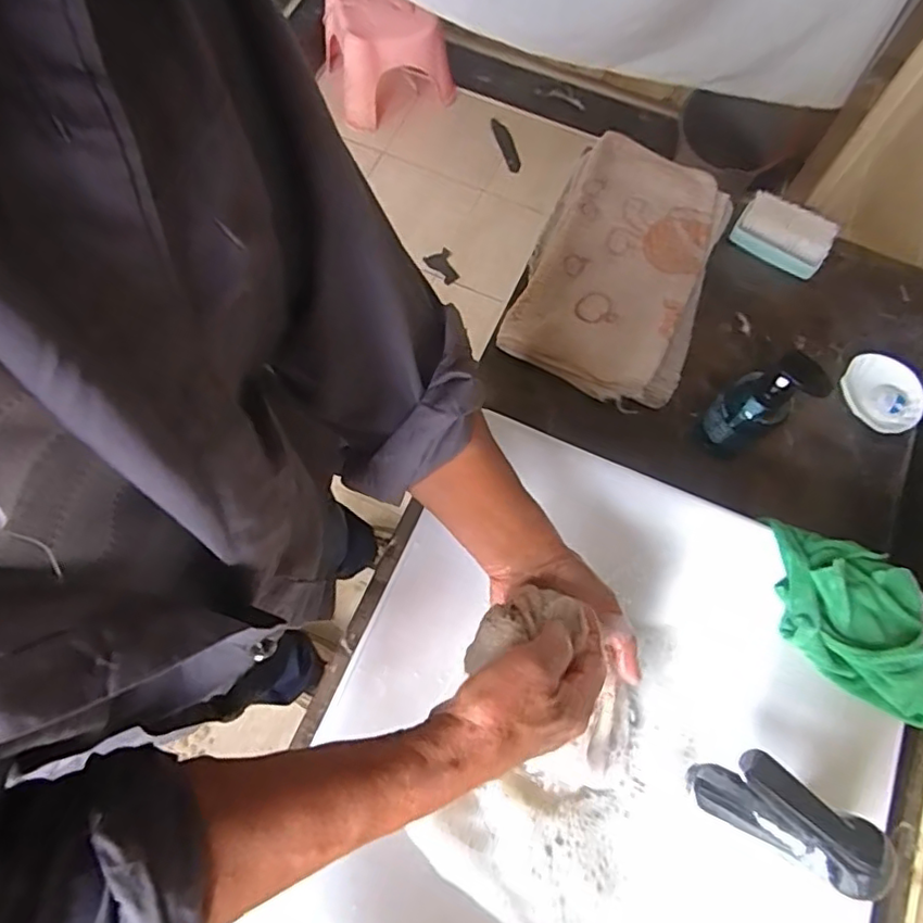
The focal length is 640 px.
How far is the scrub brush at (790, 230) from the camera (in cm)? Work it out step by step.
Opposite edges: (740, 213), (827, 256)
Physical size parallel to the image plane ≈ 13.8 cm
Size in pixels = √((827 − 740)² + (256 − 213)²) = 97 px
Depth = focal length × physical size ÷ size in pixels = 640 × 13.8 ÷ 97 = 91.1 cm
